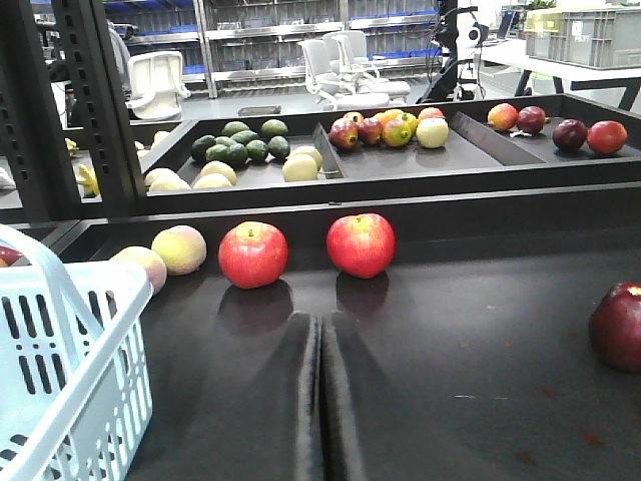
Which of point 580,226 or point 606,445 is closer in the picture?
point 606,445

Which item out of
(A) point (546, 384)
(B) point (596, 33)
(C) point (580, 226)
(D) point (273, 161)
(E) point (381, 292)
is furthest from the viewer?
(B) point (596, 33)

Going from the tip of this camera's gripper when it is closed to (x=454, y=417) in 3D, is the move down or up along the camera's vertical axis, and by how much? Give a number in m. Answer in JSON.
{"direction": "down", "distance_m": 0.145}

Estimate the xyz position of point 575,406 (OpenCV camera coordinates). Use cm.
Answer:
(23.6, 16.5, 45.9)

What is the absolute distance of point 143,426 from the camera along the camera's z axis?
0.457 meters

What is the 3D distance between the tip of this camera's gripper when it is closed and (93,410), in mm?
294

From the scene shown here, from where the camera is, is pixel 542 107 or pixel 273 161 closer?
pixel 273 161

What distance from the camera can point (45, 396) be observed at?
0.500m

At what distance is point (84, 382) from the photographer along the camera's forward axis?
12.49 inches

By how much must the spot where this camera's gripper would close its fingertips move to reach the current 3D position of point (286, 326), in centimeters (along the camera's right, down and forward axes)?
(-3.9, 9.3, 49.1)

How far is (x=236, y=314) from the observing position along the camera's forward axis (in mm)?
651

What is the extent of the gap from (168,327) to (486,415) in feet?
1.278

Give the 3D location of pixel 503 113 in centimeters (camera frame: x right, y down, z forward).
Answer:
(51.0, -31.3, 137.4)

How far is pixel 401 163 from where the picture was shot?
1.209 meters

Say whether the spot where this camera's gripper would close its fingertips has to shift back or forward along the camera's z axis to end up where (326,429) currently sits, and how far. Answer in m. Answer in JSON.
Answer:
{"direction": "back", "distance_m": 0.019}

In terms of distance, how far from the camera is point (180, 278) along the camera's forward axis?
0.755 m

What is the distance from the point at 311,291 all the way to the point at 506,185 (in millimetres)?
433

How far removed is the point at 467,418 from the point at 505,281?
271 millimetres

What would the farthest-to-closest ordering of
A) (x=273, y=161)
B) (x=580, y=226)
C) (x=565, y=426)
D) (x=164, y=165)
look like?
(x=273, y=161) → (x=164, y=165) → (x=580, y=226) → (x=565, y=426)

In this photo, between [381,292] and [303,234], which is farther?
[303,234]

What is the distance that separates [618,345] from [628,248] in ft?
1.072

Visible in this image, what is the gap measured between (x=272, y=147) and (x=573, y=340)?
916mm

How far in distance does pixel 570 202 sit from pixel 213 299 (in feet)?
1.869

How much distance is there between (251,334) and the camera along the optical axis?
1.996 ft

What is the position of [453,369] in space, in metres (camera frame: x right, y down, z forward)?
(0.140, 0.149, 0.519)

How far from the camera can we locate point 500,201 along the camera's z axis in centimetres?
78.7

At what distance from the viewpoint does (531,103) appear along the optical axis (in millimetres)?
1496
